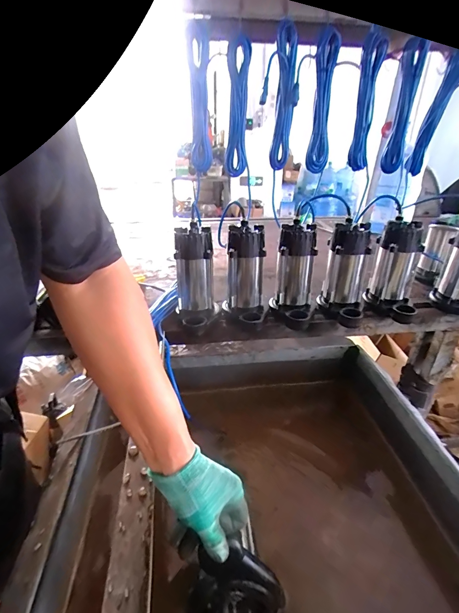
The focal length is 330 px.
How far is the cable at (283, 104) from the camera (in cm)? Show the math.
Edges: (288, 19), (279, 170)
Actual span ≈ 43.7 cm
Span in pixels = √((288 - 279)² + (170 - 19)²) = 151 px
Distance from the camera = focal length · actual span / span in pixels = 330 · 43.7 / 151 = 95.5 cm
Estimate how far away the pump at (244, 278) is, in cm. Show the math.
Edges: (245, 220), (243, 322)
Actual span ≈ 25.4 cm
Span in pixels = √((245 - 243)² + (322 - 220)²) = 102 px
Distance from the camera = focal length · actual span / span in pixels = 330 · 25.4 / 102 = 82.2 cm
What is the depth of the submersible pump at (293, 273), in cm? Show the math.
Edges: (297, 219), (289, 327)
Actual span ≈ 27.5 cm
Span in pixels = √((297 - 289)² + (327 - 219)²) = 108 px
Distance from the camera = focal length · actual span / span in pixels = 330 · 27.5 / 108 = 84.0 cm
